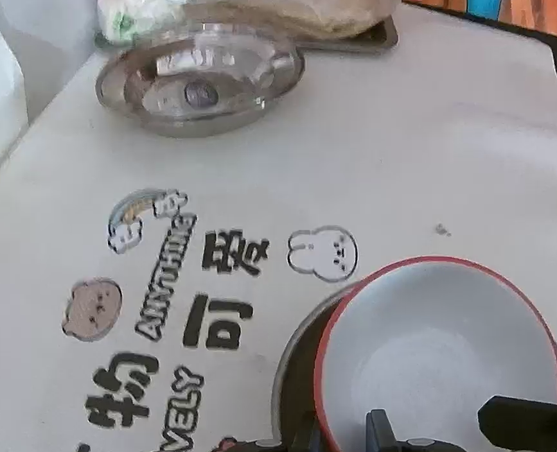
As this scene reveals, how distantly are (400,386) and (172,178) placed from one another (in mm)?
221

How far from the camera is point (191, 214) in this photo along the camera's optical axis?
30.1 cm

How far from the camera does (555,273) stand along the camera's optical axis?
0.898 feet

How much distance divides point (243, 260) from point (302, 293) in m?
0.041

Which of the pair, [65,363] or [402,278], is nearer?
[402,278]

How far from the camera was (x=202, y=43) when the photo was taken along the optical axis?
41.5 cm

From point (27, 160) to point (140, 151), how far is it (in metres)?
0.095

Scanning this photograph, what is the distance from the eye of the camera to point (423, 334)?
0.169 meters

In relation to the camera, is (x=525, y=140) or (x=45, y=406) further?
(x=525, y=140)

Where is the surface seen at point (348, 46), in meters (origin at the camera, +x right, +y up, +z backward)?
(0.063, 0.177, -0.443)

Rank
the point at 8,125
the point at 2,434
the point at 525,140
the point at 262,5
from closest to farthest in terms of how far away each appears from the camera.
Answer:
the point at 2,434
the point at 8,125
the point at 525,140
the point at 262,5

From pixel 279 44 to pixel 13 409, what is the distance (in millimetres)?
341

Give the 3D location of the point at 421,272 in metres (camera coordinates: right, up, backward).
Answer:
(0.050, -0.016, -0.162)

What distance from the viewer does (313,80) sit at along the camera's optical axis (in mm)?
416

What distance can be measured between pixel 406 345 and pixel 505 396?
4.3 centimetres

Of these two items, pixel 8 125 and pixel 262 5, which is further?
pixel 262 5

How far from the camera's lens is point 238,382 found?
224 mm

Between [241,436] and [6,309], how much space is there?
161 mm

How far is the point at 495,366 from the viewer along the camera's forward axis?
0.159 metres

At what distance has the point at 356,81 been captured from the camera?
418 millimetres

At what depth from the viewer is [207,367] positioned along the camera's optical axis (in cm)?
22.9

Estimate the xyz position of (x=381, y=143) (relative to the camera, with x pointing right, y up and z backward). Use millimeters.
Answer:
(76, 64, -355)

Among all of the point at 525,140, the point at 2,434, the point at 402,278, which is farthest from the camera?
the point at 525,140
